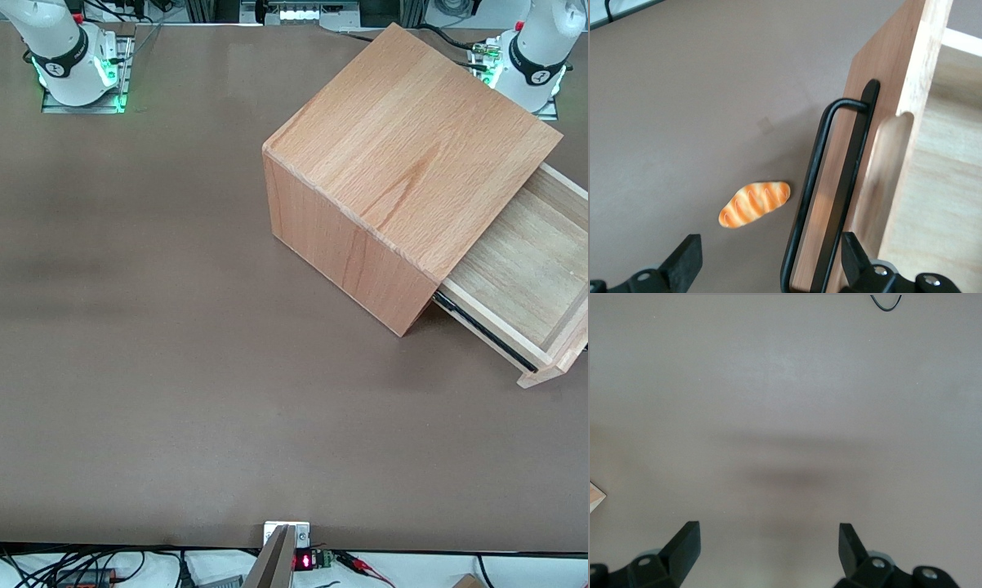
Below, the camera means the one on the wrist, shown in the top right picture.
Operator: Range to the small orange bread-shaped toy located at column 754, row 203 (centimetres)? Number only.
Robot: 40.3
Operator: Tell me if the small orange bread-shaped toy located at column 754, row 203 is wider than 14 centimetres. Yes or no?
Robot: no
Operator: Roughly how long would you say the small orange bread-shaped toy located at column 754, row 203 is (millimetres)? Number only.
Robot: 134
